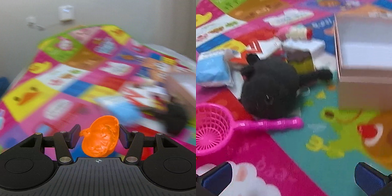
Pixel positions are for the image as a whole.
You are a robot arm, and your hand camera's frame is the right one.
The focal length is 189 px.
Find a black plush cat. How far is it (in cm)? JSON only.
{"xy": [270, 89], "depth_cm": 20.4}
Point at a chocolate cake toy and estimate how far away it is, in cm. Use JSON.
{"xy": [300, 59], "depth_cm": 26.3}
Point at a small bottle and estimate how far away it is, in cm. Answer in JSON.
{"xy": [297, 32], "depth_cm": 34.6}
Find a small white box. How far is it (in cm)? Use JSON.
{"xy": [315, 49], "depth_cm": 32.9}
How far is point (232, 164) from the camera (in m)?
0.206
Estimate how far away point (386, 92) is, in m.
0.204
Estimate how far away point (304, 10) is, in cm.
54.7
